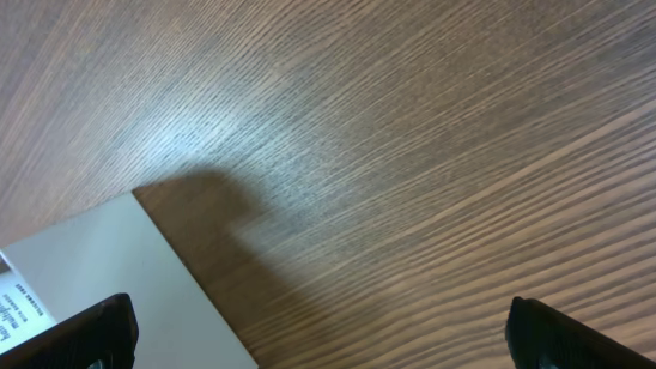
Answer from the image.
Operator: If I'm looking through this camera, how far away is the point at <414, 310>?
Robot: 26.4 cm.
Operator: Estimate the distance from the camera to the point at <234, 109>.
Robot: 26.2 cm.
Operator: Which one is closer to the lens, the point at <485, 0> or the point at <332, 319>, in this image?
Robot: The point at <485, 0>.
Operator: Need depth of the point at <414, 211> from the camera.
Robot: 24.0 cm.
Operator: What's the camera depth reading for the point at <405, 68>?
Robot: 21.4 cm.
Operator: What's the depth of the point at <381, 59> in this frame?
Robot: 21.7 cm.
